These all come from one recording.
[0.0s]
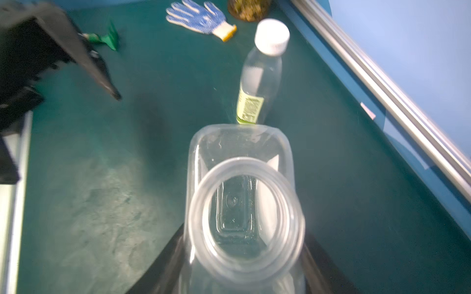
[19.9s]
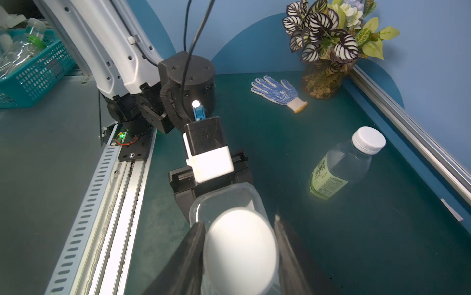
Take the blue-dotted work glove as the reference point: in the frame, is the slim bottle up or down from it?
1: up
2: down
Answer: 2
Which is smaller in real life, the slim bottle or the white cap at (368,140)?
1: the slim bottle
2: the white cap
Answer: 2
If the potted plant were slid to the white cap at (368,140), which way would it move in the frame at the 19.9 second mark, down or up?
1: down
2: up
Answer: 1
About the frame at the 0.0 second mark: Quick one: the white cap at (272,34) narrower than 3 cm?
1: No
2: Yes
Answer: 1
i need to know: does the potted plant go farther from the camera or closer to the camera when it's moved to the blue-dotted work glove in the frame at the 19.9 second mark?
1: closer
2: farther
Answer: 2
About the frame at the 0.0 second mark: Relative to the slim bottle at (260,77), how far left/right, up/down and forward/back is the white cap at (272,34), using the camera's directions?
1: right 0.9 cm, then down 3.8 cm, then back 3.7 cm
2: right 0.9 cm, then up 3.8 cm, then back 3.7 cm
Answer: 2
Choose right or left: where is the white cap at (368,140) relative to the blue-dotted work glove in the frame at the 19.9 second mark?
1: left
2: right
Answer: 2
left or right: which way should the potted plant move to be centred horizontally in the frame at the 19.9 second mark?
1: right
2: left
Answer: 2
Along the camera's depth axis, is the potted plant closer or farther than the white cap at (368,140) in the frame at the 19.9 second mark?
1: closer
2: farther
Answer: 2
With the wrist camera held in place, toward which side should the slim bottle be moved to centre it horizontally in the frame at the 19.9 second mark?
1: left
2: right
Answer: 1
